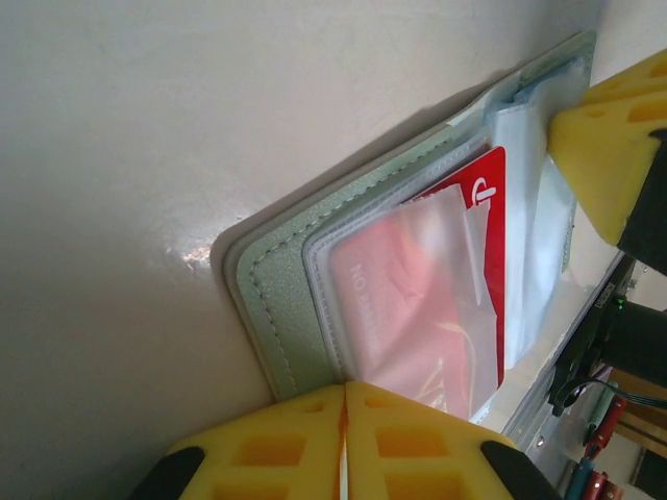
Which one is deeper in the image, the card holder at <273, 314> or the red card at <493, 221>?
=> The red card.
Which one is deeper in the image, pixel <68, 148> or pixel <441, 272>?
=> Pixel <441, 272>.
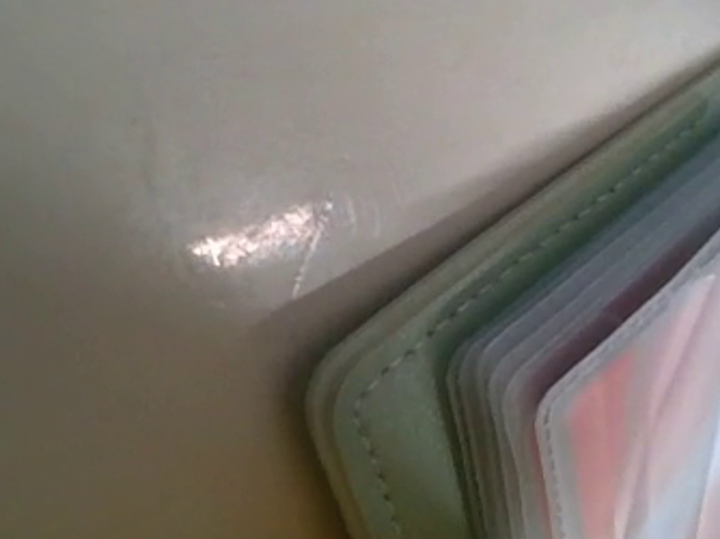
Which one is deeper in the image, pixel <632, 382> or pixel <248, 95>?
=> Pixel <632, 382>.
